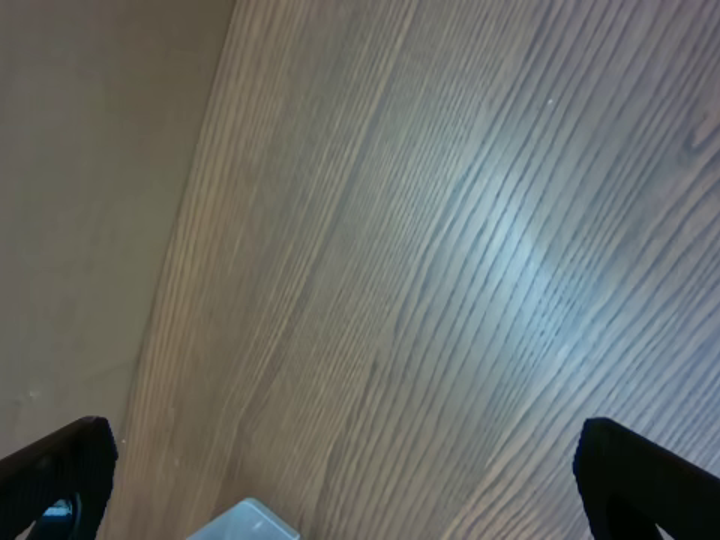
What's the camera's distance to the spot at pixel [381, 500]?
Its depth is about 44.3 centimetres.
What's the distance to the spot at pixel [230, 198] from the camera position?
Its depth is about 46.7 centimetres.
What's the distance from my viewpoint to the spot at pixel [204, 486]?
Approximately 54.6 centimetres.
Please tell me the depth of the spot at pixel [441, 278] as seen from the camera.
Around 38.7 centimetres.
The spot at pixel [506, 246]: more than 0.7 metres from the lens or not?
no
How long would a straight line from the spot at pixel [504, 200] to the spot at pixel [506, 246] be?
Roughly 3.4 centimetres in a straight line.
